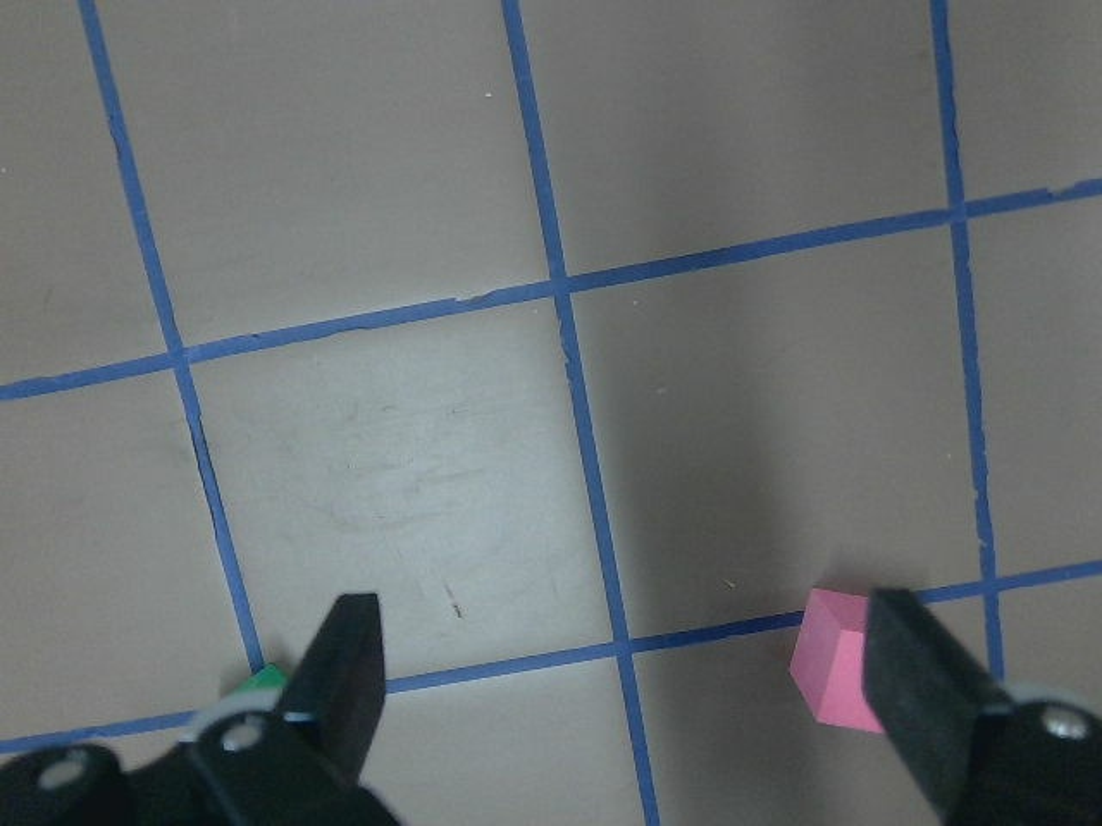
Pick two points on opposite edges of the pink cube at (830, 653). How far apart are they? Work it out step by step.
Actual size: about 8.1 cm
Edge pixels: (823, 589), (839, 726)
Apparent size = sqrt((839 - 823)^2 + (726 - 589)^2) = 138 px
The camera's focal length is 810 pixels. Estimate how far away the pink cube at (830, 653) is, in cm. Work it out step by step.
Depth = focal length * actual size / apparent size = 810 * 8.1 / 138 = 47.5 cm
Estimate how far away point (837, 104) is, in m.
0.459
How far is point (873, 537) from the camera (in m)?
0.507
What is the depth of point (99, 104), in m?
0.460
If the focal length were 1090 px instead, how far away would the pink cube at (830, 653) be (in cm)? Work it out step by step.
Depth = focal length * actual size / apparent size = 1090 * 8.1 / 138 = 64.0 cm
